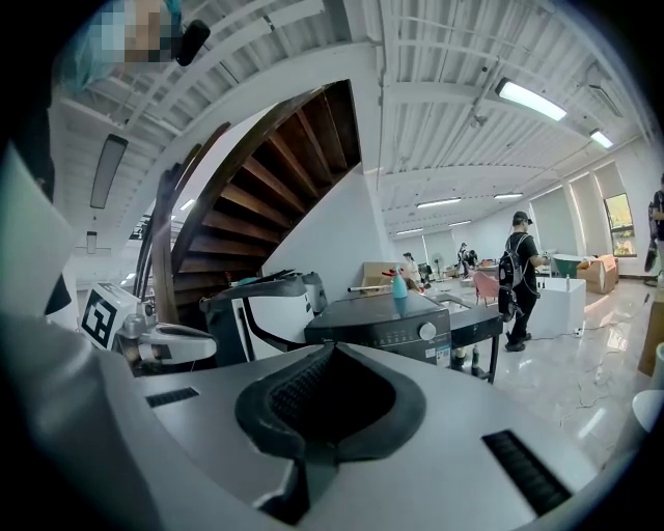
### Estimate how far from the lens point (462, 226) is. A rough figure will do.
Maybe 462 cm.

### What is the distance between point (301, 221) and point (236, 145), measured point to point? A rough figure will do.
My estimate is 128 cm.

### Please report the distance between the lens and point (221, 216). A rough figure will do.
It's about 119 cm away.

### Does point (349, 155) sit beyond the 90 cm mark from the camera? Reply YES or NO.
YES

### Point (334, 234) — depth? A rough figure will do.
Approximately 206 cm.

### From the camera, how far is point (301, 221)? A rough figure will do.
Point (301, 221) sits about 210 cm away.

